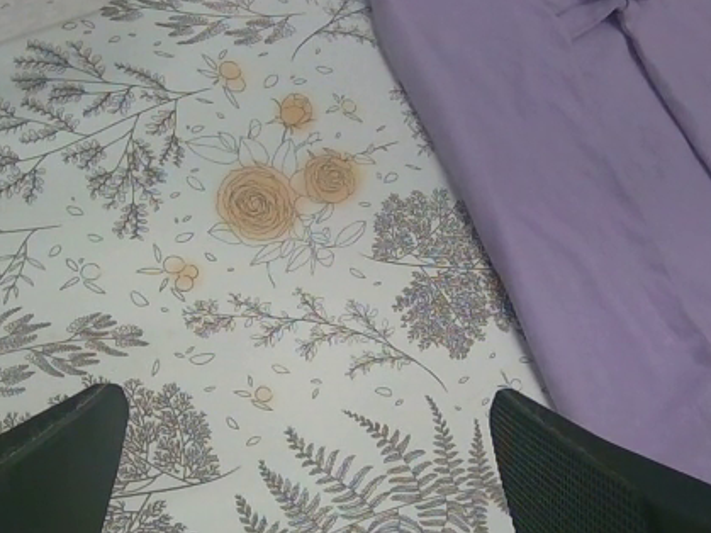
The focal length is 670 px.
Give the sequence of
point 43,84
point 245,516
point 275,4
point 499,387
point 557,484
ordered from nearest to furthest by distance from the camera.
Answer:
1. point 557,484
2. point 245,516
3. point 43,84
4. point 499,387
5. point 275,4

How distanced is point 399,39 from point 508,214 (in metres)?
0.110

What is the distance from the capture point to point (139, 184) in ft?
1.010

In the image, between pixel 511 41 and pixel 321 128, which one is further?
pixel 511 41

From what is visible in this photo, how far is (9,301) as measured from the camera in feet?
0.897

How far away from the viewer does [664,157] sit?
41.8 cm

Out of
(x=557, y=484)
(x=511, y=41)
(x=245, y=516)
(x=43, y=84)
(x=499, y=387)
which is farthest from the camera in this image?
(x=511, y=41)

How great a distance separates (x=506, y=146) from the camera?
14.65 inches

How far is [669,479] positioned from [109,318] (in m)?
0.245

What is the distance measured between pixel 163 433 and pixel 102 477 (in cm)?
15.3

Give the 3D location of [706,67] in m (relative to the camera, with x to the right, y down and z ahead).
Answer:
(0.221, -0.125, 0.444)

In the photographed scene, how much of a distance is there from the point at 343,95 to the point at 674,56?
221 millimetres

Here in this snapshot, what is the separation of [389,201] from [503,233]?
61mm

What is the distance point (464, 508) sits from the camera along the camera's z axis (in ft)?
1.029

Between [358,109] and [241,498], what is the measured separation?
206mm

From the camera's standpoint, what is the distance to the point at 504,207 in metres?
0.358

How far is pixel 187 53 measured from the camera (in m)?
0.336

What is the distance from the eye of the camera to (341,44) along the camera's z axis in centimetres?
36.8

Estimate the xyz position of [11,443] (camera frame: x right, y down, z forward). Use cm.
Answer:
(-5.5, 2.8, 10.0)

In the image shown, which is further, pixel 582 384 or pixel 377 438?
pixel 582 384

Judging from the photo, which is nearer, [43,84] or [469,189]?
[43,84]

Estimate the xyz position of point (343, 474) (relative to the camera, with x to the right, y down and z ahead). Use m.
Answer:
(-0.005, 0.095, 0.299)

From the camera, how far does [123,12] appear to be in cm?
33.1
